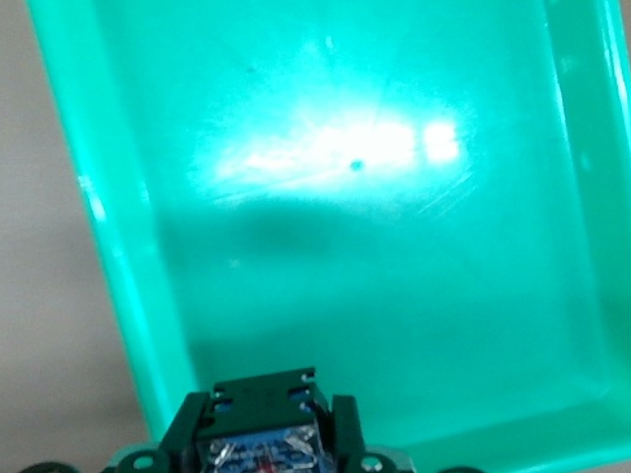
> Can you tell if the point at (x=544, y=426) is more than 100 millimeters away from the camera? Write 1 for yes and 0 for no.
1
> How much distance separates the camera from the point at (x=214, y=434) (millimetres)?
130 millimeters.
> Quick one: depth of the point at (x=185, y=390) (millimetres)?
252 millimeters.
> Looking at this photo, what's the depth of the point at (x=494, y=369) (millimetres)?
262 millimeters.
> What is the distance between the camera and the point at (x=180, y=105) (millimetres)?
248 millimeters.
> From the point at (x=494, y=369), how far is the point at (x=180, y=105) (millimetres)?
210 millimeters.
> what depth is the point at (x=419, y=163) at
I need it in millimetres.
252 millimeters.
